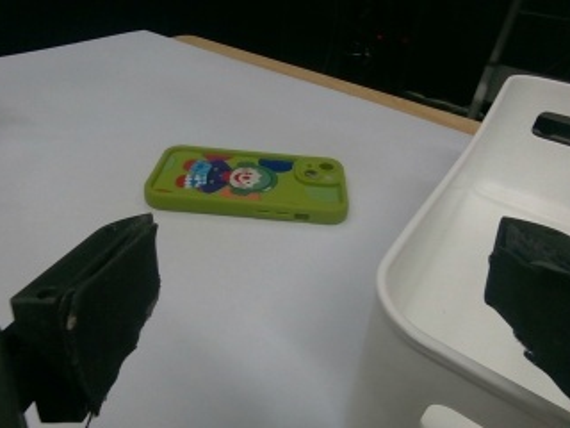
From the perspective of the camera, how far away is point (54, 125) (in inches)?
14.53

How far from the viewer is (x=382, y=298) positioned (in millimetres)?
107

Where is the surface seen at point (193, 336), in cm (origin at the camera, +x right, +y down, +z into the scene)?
(-4.8, 6.4, 20.2)

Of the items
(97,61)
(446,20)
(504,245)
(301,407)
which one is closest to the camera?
(504,245)

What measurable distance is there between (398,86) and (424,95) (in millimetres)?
183

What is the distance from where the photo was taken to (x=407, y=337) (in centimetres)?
10.0

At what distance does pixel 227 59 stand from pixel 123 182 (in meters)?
0.33

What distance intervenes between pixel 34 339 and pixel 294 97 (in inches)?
17.44

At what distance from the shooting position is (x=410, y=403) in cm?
11.3

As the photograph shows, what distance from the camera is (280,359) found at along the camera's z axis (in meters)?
0.20

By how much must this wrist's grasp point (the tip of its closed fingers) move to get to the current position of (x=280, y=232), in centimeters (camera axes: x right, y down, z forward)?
(-1.1, 0.7, 15.9)

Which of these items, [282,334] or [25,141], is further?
[25,141]

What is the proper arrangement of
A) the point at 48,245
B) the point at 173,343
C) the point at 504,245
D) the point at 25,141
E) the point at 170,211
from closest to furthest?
the point at 504,245
the point at 173,343
the point at 48,245
the point at 170,211
the point at 25,141

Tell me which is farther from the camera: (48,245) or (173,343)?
(48,245)

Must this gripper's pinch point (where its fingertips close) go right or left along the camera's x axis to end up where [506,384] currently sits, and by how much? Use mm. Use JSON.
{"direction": "right", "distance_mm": 43}

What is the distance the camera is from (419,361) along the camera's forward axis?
10.1 centimetres

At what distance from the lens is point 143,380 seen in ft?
0.60

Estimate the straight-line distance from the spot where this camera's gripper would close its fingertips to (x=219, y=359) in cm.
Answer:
11.2

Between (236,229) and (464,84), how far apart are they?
216.2 centimetres

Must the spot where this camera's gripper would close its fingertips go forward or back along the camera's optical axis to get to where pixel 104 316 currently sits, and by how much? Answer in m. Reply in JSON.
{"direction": "back", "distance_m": 0.044}

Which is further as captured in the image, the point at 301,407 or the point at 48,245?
the point at 48,245

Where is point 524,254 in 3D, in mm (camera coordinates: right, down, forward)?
(49, 8, 79)

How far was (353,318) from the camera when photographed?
21.8 cm

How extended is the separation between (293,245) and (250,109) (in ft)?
0.73

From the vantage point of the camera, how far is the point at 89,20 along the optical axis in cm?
118.8

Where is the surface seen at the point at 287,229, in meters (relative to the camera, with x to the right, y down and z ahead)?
(0.002, 0.011, 0.274)

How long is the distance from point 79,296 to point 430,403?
9.5 centimetres
